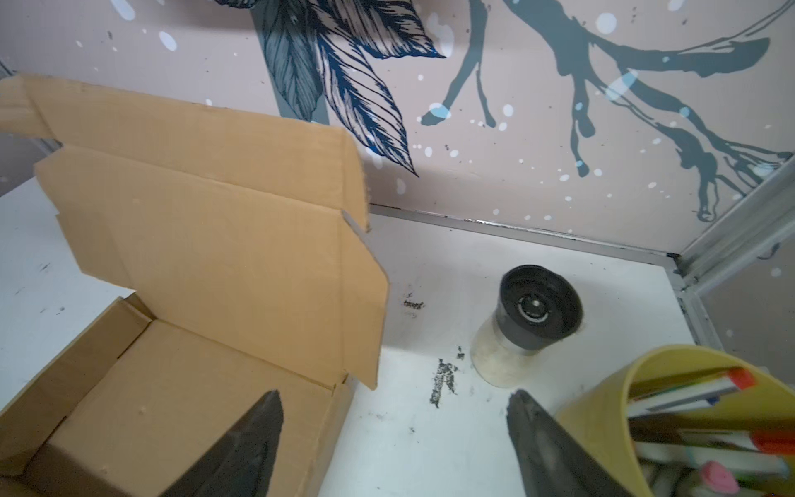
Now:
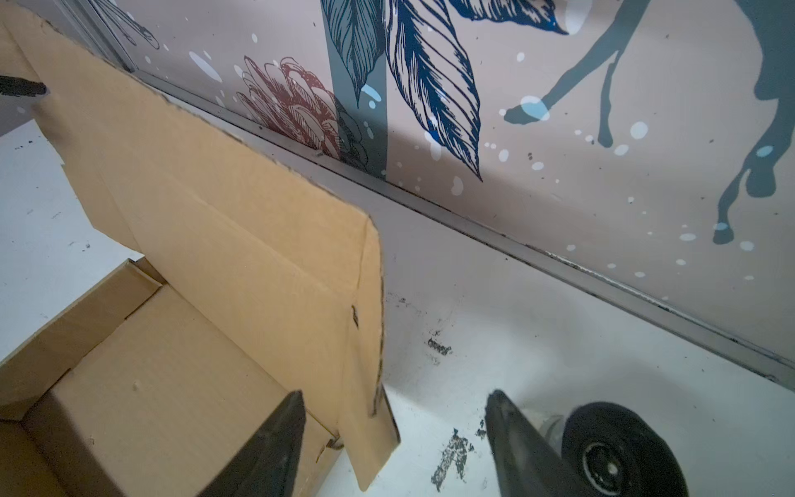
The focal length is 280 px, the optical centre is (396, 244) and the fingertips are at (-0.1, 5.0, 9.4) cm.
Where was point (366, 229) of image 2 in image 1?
[346, 136]
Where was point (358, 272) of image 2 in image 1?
[343, 175]
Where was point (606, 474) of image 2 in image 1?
[533, 308]
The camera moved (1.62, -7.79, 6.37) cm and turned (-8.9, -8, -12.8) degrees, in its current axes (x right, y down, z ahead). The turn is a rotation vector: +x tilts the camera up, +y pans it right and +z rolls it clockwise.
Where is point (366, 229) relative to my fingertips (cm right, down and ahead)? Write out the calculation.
In image 1: (346, 136)
Lens distortion: small, but non-square pixels can throw off triangulation
Depth ≈ 8.3 cm
Right of the camera = (x - centre x) · depth / focal length = (366 - 396) · 8.3 / 280 = -0.9 cm
Down from the camera = (y - centre y) · depth / focal length = (229 - 244) · 8.3 / 280 = -0.4 cm
Offset = (right, down, depth) - fingertips = (-0.9, -0.4, 8.3) - (-0.1, 5.0, 9.4) = (-0.8, -5.4, -1.1) cm
If I closed now, would that point be between the fingertips? no
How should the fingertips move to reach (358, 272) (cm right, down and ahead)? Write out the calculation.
In image 1: (343, 175)
Lens distortion: small
Corrected for the turn = (343, 175) rotated by (8.9, 8, 12.8) degrees = (403, 122)
Disparity in y = 122 - 272 = -150 px
Pixels from centre = 122 - 244 = -122 px
Depth = (focal length · move down - pixels from centre · move ahead) / disparity = (280 · (-7.79) - (-122) · 6.37) / (-150) = (-2181.2 - (-777.14)) / (-150) = -1404.06 / (-150) = 9.4 cm
Right of the camera = (x - centre x) · depth / focal length = (358 - 396) · 9.4 / 280 = -1.3 cm
Down from the camera = (y - centre y) · depth / focal length = (272 - 244) · 9.4 / 280 = 0.9 cm
Offset = (right, down, depth) - fingertips = (-1.3, 0.9, 9.4) - (-0.1, 5.0, 9.4) = (-1.2, -4.1, 0.0) cm
If I closed now, would that point be between the fingertips? no
